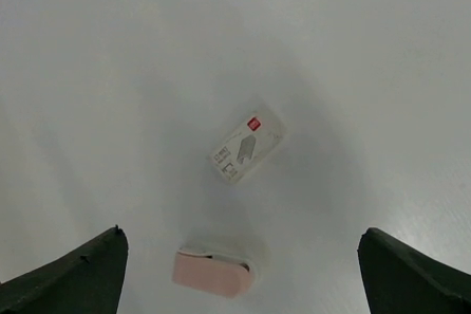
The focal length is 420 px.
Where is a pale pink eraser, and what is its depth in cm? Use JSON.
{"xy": [227, 279], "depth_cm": 29.9}
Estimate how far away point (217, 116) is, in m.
0.346
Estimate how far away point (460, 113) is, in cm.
30.5
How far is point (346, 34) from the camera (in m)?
0.327
